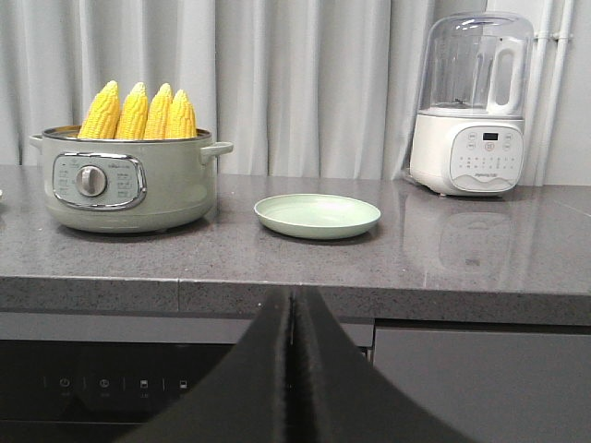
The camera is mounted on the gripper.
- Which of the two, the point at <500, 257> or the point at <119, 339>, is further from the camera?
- The point at <500, 257> lies farther out.
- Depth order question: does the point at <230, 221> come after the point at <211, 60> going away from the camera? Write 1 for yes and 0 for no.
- 0
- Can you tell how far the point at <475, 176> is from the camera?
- Maybe 915 millimetres.
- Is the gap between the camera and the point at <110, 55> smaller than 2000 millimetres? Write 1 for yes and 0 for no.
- 1
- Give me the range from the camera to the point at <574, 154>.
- Roughly 1122 millimetres from the viewpoint.
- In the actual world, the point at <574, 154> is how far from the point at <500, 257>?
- About 677 millimetres apart.
